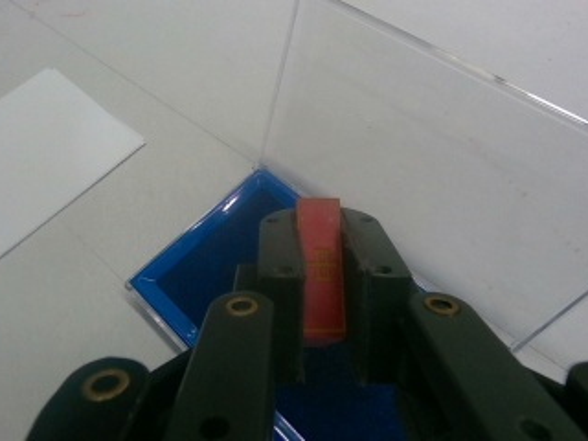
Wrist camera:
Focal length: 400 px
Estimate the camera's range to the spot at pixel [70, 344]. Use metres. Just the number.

0.177

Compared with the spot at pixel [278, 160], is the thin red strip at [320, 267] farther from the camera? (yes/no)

No

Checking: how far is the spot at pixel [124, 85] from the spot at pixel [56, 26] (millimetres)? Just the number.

94

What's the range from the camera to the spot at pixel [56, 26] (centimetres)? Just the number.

28.9

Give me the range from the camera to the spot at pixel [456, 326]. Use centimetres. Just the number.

6.7

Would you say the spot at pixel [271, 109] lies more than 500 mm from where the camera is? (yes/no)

No

